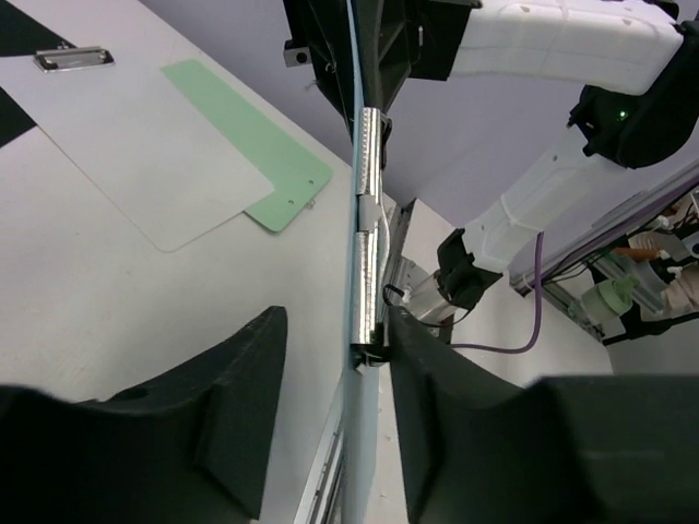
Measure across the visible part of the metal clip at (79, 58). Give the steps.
Actual size ≈ 9.8 cm
Edge pixels: (35, 62), (111, 56)
Size in pixels = √((111 − 35)² + (62 − 56)²) = 76 px
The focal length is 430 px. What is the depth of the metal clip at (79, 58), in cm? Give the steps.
Distance from the camera = focal length × actual size ÷ size in pixels = 430 × 9.8 ÷ 76 = 55.4 cm
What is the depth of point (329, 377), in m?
0.523
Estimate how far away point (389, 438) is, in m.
0.518
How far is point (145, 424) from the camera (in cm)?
4.8
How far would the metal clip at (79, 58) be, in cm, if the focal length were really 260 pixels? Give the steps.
Distance from the camera = focal length × actual size ÷ size in pixels = 260 × 9.8 ÷ 76 = 33.5 cm
